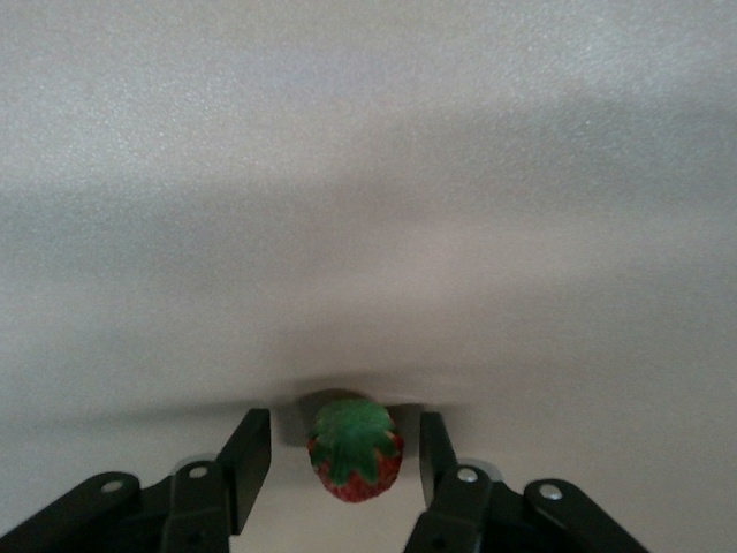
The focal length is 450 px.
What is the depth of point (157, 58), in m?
0.13
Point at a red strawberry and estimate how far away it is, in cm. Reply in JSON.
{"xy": [357, 444], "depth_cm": 13.5}
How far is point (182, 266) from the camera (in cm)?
14.4
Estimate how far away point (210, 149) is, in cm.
13.3
